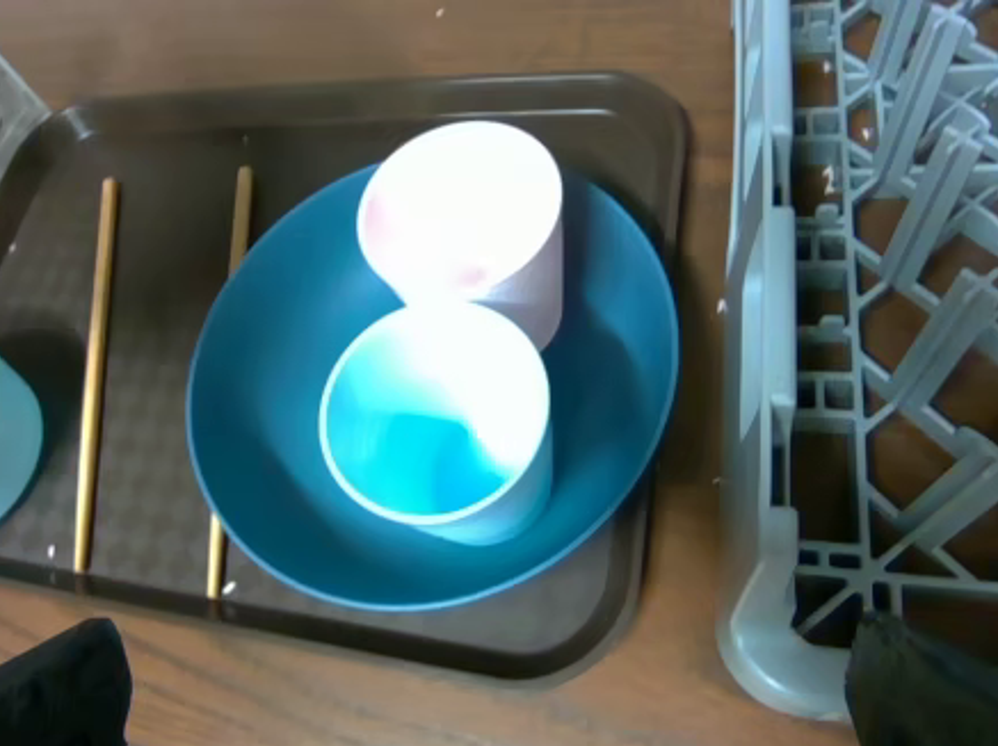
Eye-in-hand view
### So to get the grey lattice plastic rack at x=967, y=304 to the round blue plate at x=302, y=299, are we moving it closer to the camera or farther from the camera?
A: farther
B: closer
A

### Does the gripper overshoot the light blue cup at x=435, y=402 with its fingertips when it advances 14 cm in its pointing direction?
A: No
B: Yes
A

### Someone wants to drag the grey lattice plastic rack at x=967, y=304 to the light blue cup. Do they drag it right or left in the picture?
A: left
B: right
A

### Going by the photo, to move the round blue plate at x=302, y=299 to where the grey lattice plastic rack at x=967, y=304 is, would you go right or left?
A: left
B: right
B

